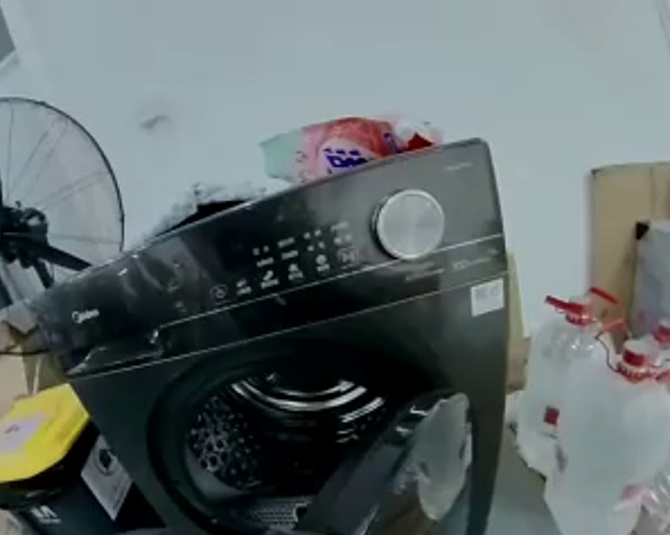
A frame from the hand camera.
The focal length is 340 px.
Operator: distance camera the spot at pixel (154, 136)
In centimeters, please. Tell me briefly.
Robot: Measured from the camera, the spot at pixel (154, 136) is 96.3 centimeters away.
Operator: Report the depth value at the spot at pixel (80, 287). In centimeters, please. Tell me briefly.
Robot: Looking through the camera, the spot at pixel (80, 287) is about 33.4 centimeters away.
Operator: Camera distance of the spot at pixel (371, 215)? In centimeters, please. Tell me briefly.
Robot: The estimated depth of the spot at pixel (371, 215) from the camera is 33.5 centimeters.
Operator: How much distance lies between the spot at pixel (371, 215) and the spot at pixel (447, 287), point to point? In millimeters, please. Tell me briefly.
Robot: Going straight from the spot at pixel (371, 215) to the spot at pixel (447, 287) covers 106 millimeters.
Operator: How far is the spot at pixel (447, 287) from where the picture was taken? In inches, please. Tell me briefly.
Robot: In camera coordinates, the spot at pixel (447, 287) has a depth of 14.1 inches.
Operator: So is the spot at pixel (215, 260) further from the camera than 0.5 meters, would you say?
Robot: No.
